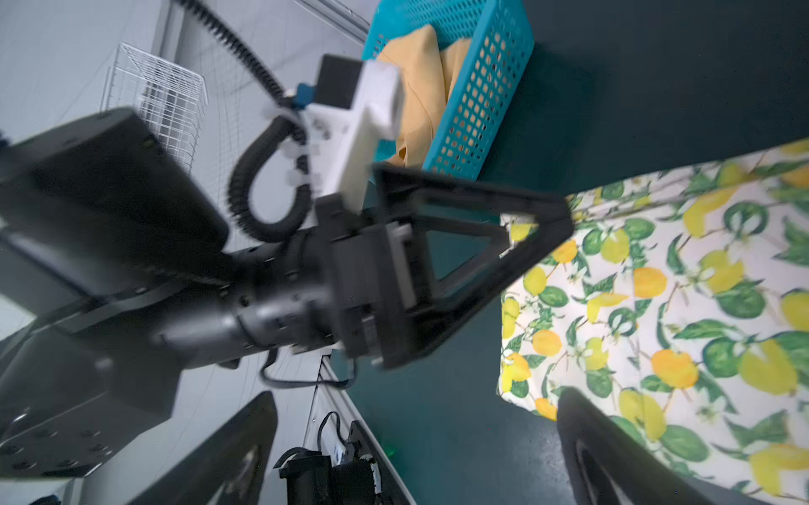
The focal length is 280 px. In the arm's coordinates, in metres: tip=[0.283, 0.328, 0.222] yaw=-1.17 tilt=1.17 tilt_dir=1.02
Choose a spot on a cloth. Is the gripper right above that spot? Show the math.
Cloth: at (658, 316)
Where the gripper would land: (635, 382)
Offset right in the image: about 0.025 m
Offset up in the image: about 0.041 m
Image right, in the arm's axes = (cos(yaw), sin(yaw)) = (cos(-1.17), sin(-1.17)) = (0.390, -0.921)
Image up, in the arm's axes = (-sin(yaw), cos(yaw)) = (0.921, 0.390)
Move = offset right * image right + offset up * image up = 0.025 * (0.390, -0.921) + 0.041 * (0.921, 0.390) = (0.048, -0.007) m
New position = tip + move = (0.283, 0.328) + (0.048, -0.007) = (0.331, 0.321) m
Distance to move = sqrt(0.048^2 + (-0.007)^2) = 0.049 m
Lined up (within 0.02 m)? 0.049 >= 0.02, so no
